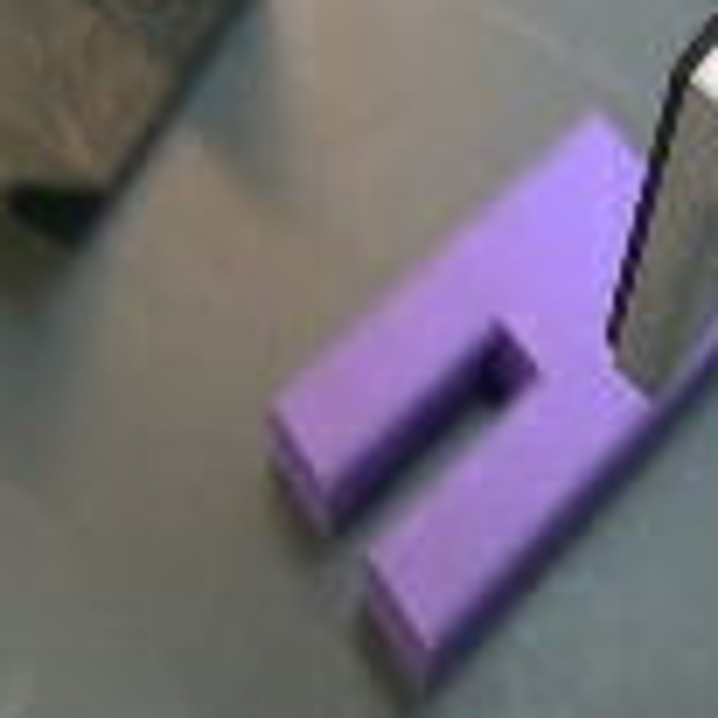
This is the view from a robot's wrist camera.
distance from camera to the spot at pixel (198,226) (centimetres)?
27.5
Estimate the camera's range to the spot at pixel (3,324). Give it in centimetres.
26.2
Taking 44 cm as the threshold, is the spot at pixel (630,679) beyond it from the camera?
no
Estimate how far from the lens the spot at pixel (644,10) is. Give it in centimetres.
30.8
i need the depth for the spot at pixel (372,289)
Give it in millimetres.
269
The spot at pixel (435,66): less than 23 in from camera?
yes
